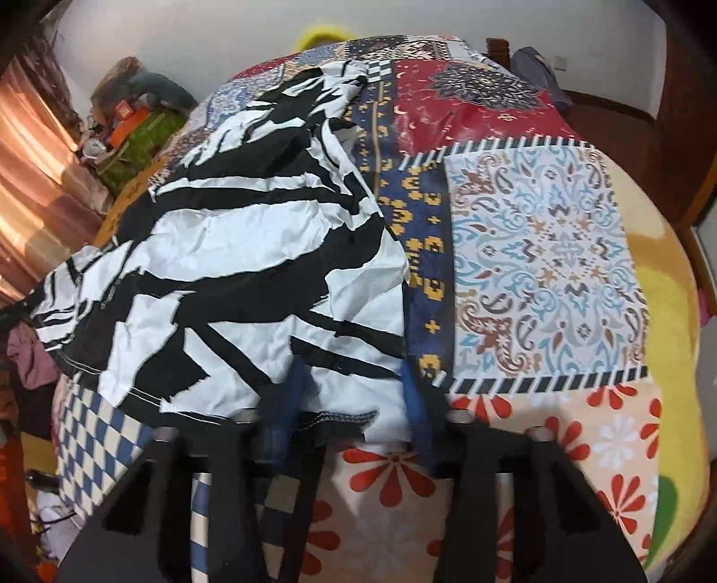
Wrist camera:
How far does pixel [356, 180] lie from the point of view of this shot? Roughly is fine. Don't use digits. one hundred forty millimetres
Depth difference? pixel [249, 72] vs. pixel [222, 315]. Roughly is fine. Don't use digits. four hundred thirty-three millimetres
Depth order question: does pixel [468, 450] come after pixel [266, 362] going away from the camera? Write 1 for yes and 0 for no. 0
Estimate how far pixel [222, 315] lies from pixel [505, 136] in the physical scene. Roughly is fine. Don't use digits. two hundred twelve millimetres
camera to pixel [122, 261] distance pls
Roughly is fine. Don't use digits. one hundred sixty-seven millimetres
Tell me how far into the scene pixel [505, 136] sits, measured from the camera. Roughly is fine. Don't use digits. one hundred forty-seven millimetres
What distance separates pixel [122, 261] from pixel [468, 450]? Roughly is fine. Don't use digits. two hundred fifty-two millimetres
